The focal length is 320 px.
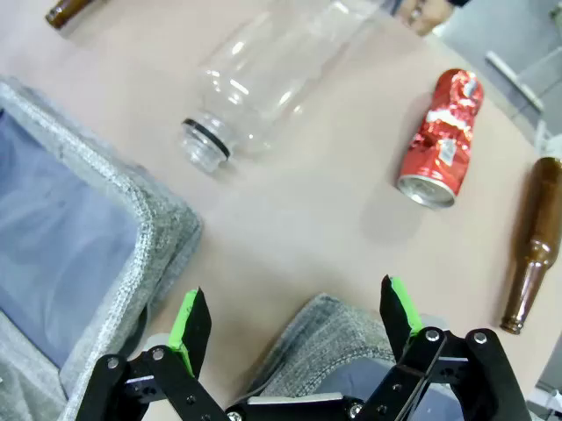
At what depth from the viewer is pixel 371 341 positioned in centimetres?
15.2

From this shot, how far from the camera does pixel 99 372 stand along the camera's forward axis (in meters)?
0.09

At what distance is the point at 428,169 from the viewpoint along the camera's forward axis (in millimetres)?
226

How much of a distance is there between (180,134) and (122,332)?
0.536 ft

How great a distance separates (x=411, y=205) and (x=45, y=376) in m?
0.37

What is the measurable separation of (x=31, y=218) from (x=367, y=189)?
302 mm

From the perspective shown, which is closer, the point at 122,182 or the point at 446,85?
the point at 122,182

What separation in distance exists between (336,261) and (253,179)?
9.5 centimetres

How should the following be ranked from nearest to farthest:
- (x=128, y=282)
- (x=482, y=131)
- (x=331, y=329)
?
1. (x=128, y=282)
2. (x=331, y=329)
3. (x=482, y=131)

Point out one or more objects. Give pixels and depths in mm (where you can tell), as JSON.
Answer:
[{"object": "dented red drink can", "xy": [441, 135], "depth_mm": 233}, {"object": "brown glass bottle", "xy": [531, 241]}, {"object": "clear plastic bottle", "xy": [264, 74]}, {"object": "tan table", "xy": [325, 211], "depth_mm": 258}]

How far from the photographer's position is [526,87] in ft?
3.74

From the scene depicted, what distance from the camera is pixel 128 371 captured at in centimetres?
9.2

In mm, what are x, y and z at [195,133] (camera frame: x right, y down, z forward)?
(-58, -56, 205)

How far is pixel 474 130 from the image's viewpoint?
0.29m

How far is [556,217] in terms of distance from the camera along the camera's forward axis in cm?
24.4

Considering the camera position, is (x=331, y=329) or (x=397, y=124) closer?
(x=331, y=329)

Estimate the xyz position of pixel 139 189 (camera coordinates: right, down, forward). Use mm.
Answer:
(-65, -13, 136)

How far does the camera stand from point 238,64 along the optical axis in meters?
0.26
